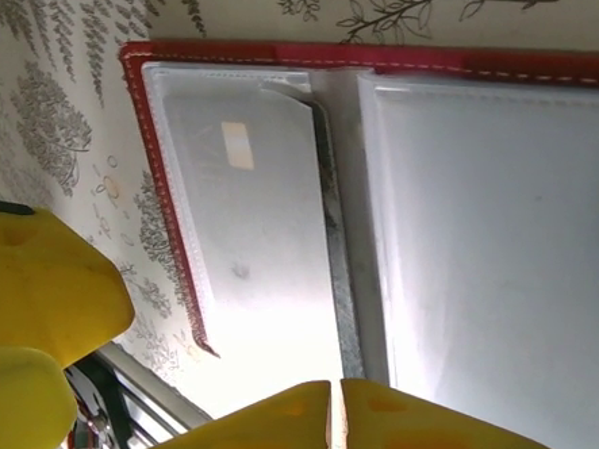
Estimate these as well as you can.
range to the spot at 459,242: 3.8 inches.
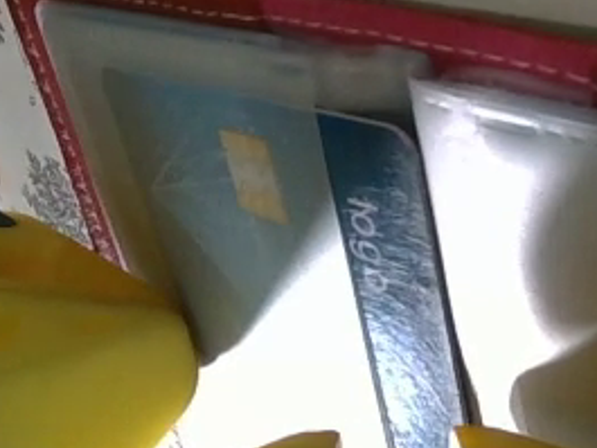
range to the spot at 64,43: 5.0 inches.
